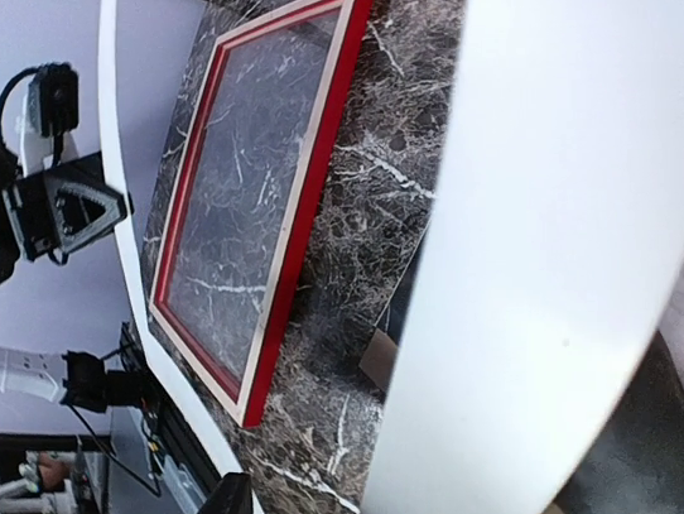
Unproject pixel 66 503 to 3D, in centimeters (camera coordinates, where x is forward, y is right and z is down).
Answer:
(108.8, -92.5, 83.5)

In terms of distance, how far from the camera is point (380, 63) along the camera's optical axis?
0.33 metres

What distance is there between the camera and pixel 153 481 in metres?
0.59

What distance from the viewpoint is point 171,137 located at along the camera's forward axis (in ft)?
2.40

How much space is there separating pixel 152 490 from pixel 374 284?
1.828 ft

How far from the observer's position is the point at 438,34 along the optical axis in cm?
29.0

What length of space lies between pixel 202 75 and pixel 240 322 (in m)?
0.45

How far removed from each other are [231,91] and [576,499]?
57.9cm

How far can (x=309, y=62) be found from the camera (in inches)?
16.24

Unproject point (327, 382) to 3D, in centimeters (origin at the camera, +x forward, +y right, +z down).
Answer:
(32.8, -1.1, 9.7)

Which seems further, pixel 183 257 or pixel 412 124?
pixel 183 257

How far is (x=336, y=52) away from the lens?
34.9 cm

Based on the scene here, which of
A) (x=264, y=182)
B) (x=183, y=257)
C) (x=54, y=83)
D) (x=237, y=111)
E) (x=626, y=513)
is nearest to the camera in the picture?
(x=626, y=513)

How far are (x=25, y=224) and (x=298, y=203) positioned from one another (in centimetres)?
22.3

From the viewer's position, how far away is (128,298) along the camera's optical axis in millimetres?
813

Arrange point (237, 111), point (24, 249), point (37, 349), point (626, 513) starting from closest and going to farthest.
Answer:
point (626, 513) → point (24, 249) → point (237, 111) → point (37, 349)

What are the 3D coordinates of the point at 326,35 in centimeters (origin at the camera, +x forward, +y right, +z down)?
(39.7, -1.3, -22.2)

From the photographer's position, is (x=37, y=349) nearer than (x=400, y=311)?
No

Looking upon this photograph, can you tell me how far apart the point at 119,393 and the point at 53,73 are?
0.53m

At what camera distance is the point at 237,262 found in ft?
1.52

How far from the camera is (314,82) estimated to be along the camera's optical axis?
1.312ft

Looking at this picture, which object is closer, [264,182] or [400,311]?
[400,311]

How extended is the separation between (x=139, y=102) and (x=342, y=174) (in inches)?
23.79
